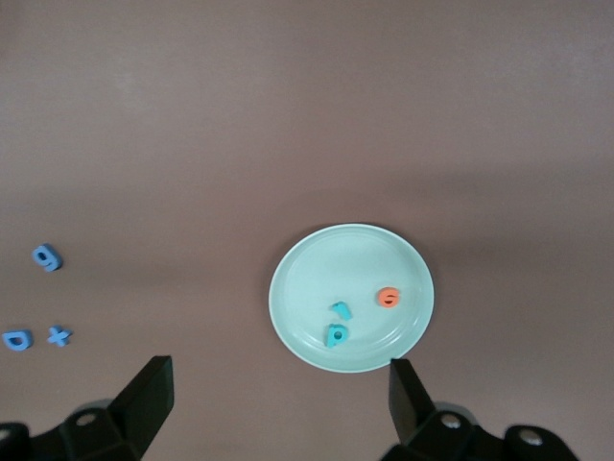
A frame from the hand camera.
Project the fingertip-to-blue plate at [343, 263] vector onto the approach axis: how long is it? -> Approximately 29.2 centimeters.
teleop check: sideways distance from claw to the blue plate at [343, 263]? -> Right 5.6 centimeters.
